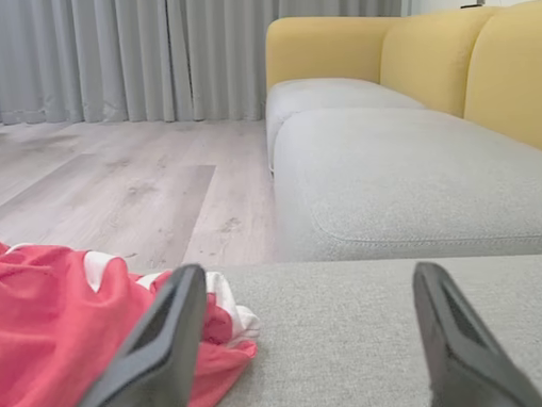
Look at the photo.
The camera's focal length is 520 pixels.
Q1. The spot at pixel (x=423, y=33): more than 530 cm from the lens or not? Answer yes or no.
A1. no

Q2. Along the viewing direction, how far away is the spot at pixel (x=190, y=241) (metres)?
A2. 1.591 m

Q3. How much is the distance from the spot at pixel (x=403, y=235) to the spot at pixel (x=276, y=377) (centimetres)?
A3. 40.0 cm

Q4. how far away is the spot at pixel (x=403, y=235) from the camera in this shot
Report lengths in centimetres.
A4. 66.5 cm

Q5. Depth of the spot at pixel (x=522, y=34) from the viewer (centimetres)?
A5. 131.7 cm

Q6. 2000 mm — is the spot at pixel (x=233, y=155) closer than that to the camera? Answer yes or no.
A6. no

